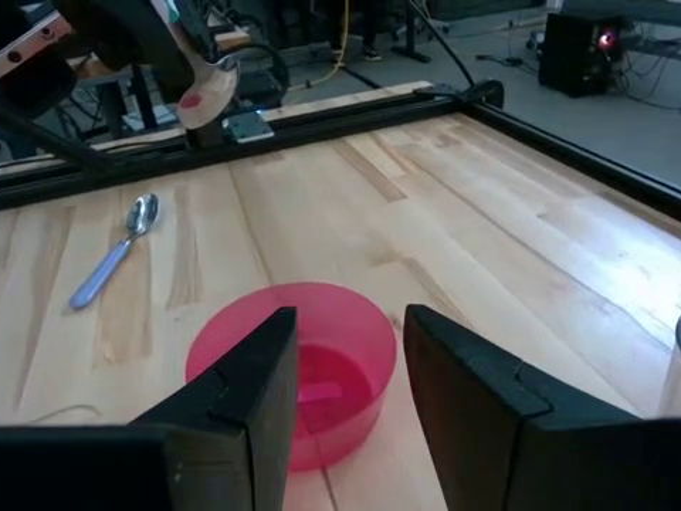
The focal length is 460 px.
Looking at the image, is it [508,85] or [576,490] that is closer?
[576,490]

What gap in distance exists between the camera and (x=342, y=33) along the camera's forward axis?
4.516 m

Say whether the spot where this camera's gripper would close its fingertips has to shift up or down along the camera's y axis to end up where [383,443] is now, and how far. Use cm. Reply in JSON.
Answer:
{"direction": "down", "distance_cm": 8.6}

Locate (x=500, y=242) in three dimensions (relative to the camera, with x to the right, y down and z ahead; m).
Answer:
(0.138, -0.012, 0.410)

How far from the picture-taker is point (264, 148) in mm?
617

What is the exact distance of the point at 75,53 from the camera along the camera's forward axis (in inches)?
9.23

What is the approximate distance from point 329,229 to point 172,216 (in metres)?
0.178

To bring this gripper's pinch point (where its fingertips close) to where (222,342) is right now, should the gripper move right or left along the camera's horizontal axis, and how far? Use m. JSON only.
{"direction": "left", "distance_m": 0.079}

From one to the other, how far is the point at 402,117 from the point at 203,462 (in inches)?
26.32

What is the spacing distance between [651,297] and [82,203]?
0.574 meters

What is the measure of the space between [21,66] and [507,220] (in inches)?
15.21

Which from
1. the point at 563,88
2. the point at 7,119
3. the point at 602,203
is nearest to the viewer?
the point at 602,203

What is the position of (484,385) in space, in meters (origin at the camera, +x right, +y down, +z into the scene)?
(0.021, 0.019, 0.069)

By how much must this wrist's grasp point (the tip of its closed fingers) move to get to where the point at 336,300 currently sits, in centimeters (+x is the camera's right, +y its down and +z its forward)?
(-0.8, 1.1, 19.1)

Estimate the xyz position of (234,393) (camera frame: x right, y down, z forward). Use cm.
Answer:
(-1.5, 2.0, 6.5)

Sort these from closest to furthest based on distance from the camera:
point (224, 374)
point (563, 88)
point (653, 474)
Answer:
point (653, 474)
point (224, 374)
point (563, 88)

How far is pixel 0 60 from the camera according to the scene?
0.709 feet

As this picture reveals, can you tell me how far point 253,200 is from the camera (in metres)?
0.507

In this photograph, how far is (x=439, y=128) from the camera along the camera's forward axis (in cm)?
64.1

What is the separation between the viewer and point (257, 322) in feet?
0.996

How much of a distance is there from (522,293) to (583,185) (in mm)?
195

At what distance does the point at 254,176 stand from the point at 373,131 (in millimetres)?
196

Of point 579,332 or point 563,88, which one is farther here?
point 563,88

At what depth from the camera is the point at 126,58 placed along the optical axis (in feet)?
0.758

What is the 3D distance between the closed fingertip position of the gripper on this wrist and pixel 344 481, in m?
0.165

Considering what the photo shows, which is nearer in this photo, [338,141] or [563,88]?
[338,141]

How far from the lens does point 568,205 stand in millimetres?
451
